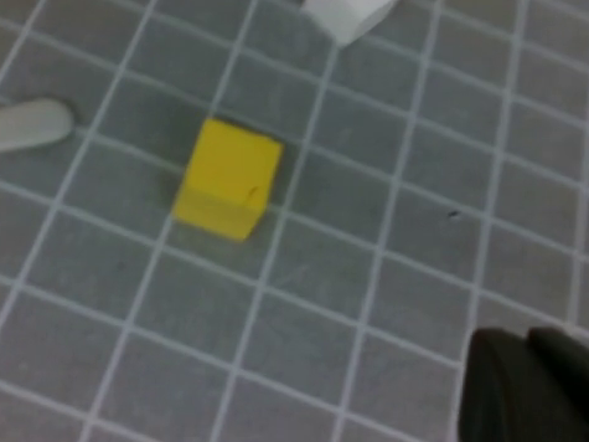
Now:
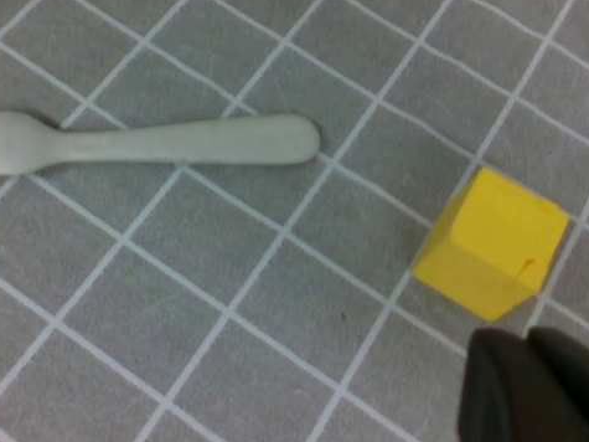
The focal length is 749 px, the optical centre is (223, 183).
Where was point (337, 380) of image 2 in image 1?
[124, 319]
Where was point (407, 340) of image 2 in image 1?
[177, 271]
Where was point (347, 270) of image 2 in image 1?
[118, 224]
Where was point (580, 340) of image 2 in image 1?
[315, 238]
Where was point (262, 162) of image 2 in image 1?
[24, 146]
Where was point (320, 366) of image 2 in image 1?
[107, 311]
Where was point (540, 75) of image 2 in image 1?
[255, 23]
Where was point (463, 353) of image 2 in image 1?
[224, 270]
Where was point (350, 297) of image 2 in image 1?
[124, 247]
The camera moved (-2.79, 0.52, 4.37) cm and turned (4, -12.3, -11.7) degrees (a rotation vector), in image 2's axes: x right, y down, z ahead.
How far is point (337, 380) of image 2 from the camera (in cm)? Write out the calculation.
In image 1: (124, 319)
Lens distortion: small
Without the rotation = (124, 319) rotated by (-4, 12.3, 11.7) degrees = (253, 365)
Shift in x = 253 − 337 = -84 px
Pixels from centre = 253 − 223 = 30 px
Depth = (focal length × move right − pixels from centre × move ahead) ÷ shift = (749 × (-2.79) − 30 × 4.37) ÷ (-84) = (-2089.71 − 131.1) ÷ (-84) = -2220.81 ÷ (-84) = 26.4 cm
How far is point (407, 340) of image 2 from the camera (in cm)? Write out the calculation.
In image 1: (177, 271)
Lens distortion: small
Without the rotation = (177, 271) rotated by (-4, 12.3, 11.7) degrees = (315, 330)
Shift in x = 315 − 407 = -92 px
Pixels from centre = 315 − 223 = 92 px
Depth = (focal length × move right − pixels from centre × move ahead) ÷ shift = (749 × (-2.79) − 92 × 4.37) ÷ (-92) = (-2089.71 − 402.04) ÷ (-92) = -2491.75 ÷ (-92) = 27.1 cm
